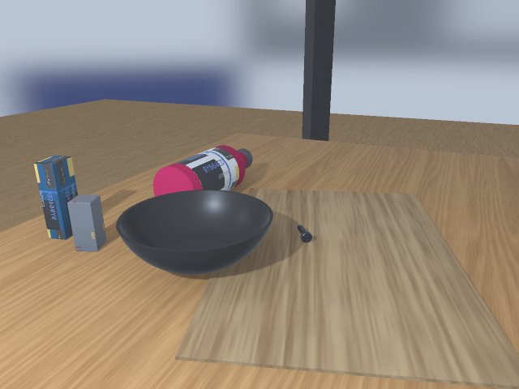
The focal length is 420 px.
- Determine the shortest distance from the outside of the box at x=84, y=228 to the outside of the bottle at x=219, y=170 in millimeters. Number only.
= 87
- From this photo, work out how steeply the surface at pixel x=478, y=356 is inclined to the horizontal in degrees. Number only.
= 0
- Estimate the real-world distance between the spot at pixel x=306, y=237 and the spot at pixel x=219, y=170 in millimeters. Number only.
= 155
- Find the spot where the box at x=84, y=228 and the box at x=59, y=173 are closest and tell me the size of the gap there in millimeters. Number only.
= 22
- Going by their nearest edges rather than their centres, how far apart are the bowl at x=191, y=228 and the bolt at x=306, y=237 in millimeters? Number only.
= 45
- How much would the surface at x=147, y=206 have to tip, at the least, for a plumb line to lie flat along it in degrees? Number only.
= 22
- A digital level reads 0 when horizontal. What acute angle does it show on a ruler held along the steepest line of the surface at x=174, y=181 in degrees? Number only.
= 90
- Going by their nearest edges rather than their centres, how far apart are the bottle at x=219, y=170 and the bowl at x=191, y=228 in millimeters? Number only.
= 22
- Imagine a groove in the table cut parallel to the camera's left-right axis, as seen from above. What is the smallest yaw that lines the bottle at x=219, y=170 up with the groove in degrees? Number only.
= 62
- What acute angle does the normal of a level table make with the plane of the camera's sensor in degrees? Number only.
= 20
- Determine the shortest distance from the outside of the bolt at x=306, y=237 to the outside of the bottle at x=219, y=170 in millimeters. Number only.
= 120
